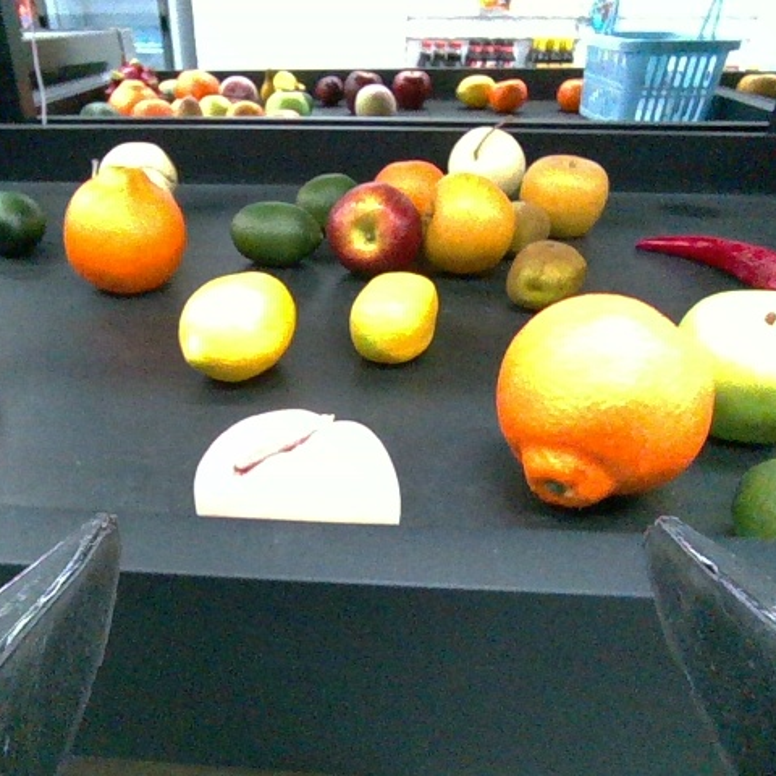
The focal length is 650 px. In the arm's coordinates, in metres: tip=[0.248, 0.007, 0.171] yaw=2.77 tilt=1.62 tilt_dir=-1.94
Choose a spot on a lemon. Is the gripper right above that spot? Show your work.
Lemon: pixel (236, 324)
Spot straight below the gripper: below the picture
Offset right in the picture ≈ -0.064 m
Offset up in the picture ≈ 0.286 m
Picture right, in the arm's axes = (cos(yaw), sin(yaw)) = (cos(2.77), sin(2.77)) = (-0.932, 0.363)
Picture up, in the arm's axes = (-sin(yaw), cos(yaw)) = (-0.363, -0.932)
Move = offset right · picture right + offset up · picture up = -0.064 · (-0.932, 0.363) + 0.286 · (-0.363, -0.932) = (-0.044, -0.290) m
Goal = tip + move = (0.248, 0.007) + (-0.044, -0.290) = (0.204, -0.283) m
Length of the move = √((-0.044)² + (-0.290)²) = 0.293 m
Lined up (within 0.02 m)? 0.293 ≥ 0.02, so no
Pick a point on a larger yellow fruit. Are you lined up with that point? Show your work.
Larger yellow fruit: pixel (603, 387)
Spot straight below the gripper: below the picture
Offset right in the picture ≈ 0.103 m
Offset up in the picture ≈ 0.153 m
Picture right, in the arm's axes = (cos(yaw), sin(yaw)) = (cos(2.77), sin(2.77)) = (-0.932, 0.363)
Picture up, in the arm's axes = (-sin(yaw), cos(yaw)) = (-0.363, -0.932)
Move = offset right · picture right + offset up · picture up = 0.103 · (-0.932, 0.363) + 0.153 · (-0.363, -0.932) = (-0.152, -0.105) m
Goal = tip + move = (0.248, 0.007) + (-0.152, -0.105) = (0.096, -0.098) m
Length of the move = √((-0.152)² + (-0.105)²) = 0.185 m
Lined up (within 0.02 m)? 0.185 ≥ 0.02, so no
